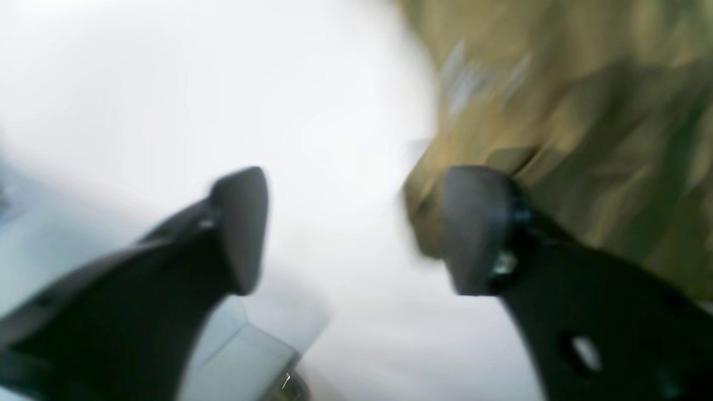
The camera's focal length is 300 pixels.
Could you work out the distance between the surface at (102,117) and the surface at (514,352)?
48.3 centimetres
From where this photo was taken, how far away is the surface at (437,338)?
26.3 centimetres
Given the surface at (449,16) and the surface at (514,352), return the one farther from the camera.
The surface at (514,352)
From this vantage point, how far off is the surface at (102,117)?
34.8 centimetres
